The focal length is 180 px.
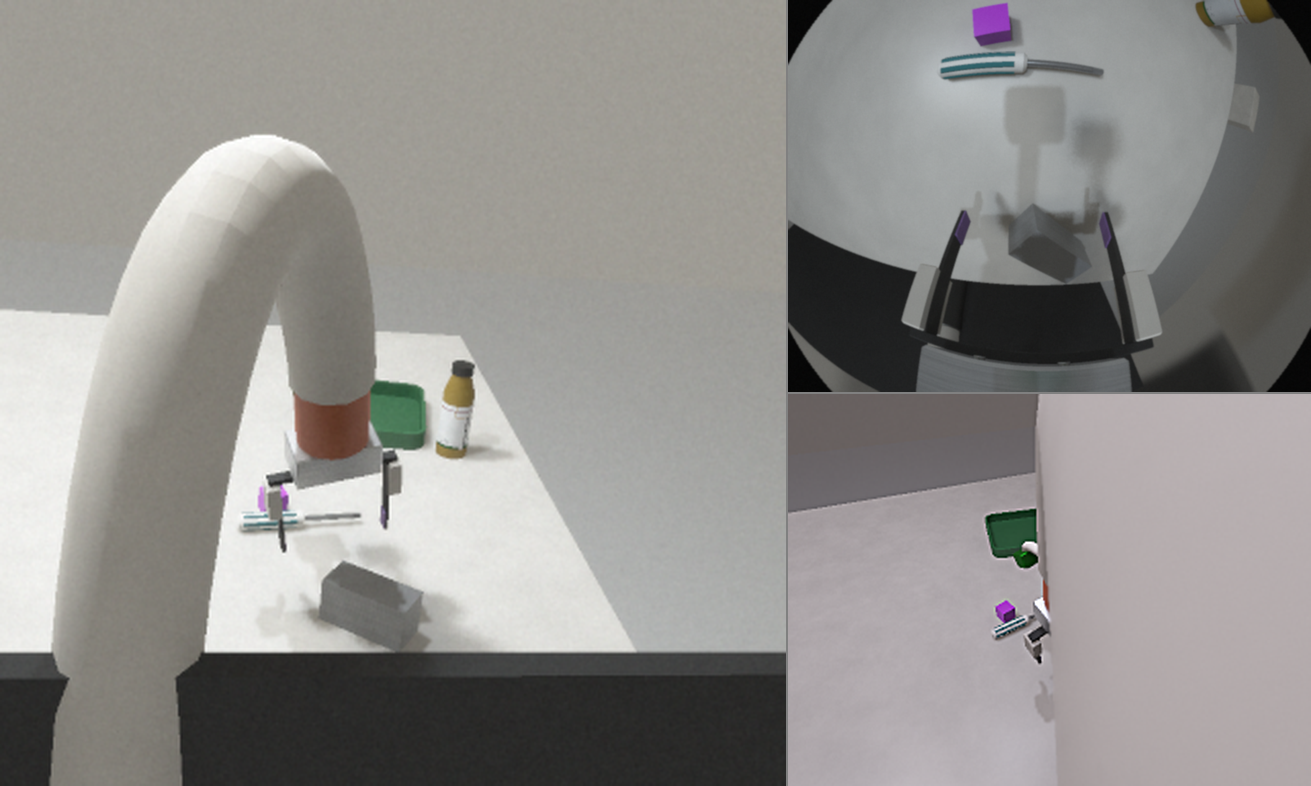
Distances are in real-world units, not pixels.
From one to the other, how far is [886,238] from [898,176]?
11.7 centimetres

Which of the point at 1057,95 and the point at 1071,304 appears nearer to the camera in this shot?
the point at 1057,95

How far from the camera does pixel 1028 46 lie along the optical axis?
0.400ft

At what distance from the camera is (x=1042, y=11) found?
0.344 ft

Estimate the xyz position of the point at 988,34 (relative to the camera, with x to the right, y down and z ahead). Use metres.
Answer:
(-0.045, -0.121, 0.092)

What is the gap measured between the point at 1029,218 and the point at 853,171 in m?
0.242

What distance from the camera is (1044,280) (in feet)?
0.896

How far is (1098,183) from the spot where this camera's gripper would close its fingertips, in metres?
0.100

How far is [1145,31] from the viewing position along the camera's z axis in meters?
0.120

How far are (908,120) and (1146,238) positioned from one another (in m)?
0.362

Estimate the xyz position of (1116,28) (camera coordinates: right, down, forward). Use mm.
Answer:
(67, -168, 119)

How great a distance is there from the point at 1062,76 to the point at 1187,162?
21.3cm

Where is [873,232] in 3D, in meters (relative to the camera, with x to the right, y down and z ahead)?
(-0.266, 0.055, 0.179)

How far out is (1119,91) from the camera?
0.153 metres

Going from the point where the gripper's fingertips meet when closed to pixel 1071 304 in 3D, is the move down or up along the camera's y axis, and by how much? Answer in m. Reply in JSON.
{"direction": "down", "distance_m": 0.302}

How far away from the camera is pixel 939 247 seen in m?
0.210

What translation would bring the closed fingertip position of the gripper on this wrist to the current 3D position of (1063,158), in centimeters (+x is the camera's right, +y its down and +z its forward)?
(2.6, -5.5, 4.5)

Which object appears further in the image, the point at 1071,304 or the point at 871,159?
the point at 1071,304

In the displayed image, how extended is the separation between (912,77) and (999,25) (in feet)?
0.320

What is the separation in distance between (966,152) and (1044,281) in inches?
8.88

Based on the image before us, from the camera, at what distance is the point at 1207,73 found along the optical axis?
144mm

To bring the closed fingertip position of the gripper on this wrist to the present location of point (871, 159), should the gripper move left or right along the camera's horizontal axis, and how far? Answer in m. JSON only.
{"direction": "left", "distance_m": 0.196}

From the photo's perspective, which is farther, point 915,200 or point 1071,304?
point 1071,304

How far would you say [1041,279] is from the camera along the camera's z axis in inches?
10.64

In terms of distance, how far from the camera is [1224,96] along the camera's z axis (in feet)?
0.535
